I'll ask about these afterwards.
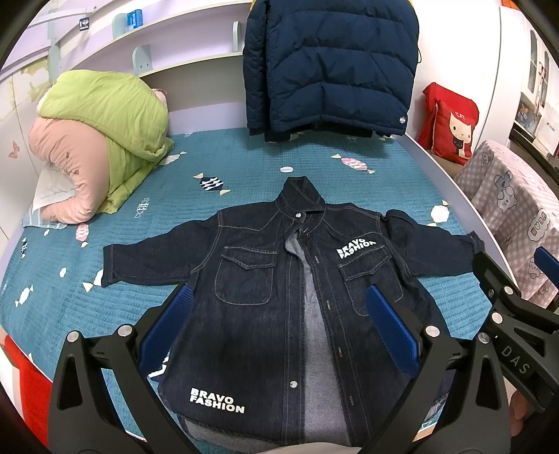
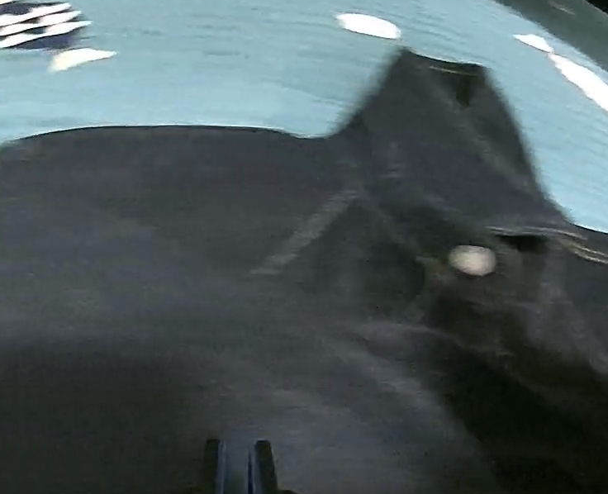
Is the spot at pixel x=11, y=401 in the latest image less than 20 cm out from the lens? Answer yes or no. yes
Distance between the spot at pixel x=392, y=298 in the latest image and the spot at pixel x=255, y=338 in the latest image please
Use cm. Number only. 6.2
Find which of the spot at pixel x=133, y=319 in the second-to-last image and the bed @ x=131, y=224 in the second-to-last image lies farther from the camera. bed @ x=131, y=224 in the second-to-last image
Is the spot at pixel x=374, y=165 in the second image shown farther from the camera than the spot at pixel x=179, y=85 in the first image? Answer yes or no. no
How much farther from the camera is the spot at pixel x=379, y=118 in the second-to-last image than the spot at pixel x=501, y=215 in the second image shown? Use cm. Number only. 35.8
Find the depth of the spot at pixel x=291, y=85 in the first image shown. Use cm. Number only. 54.7
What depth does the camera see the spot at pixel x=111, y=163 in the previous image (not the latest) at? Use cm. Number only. 53.0
